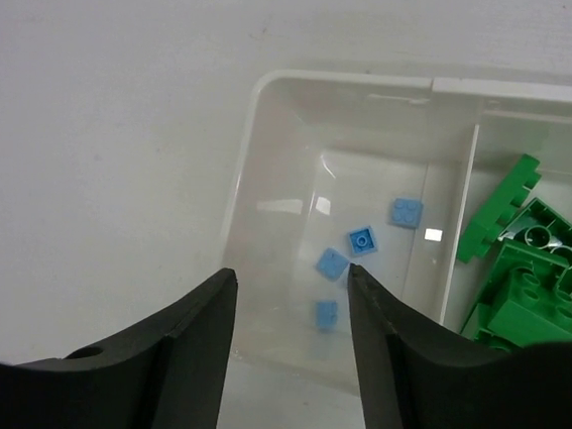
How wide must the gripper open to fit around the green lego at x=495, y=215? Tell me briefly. 1.6 cm, roughly.
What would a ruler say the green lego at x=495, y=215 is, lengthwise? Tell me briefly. It's 7.0 cm long.
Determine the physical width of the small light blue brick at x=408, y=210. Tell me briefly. 1.8 cm
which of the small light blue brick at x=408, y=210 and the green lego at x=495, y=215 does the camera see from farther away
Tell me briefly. The small light blue brick, it's more distant.
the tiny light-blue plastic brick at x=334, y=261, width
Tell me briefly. That'd be about 1.7 cm.
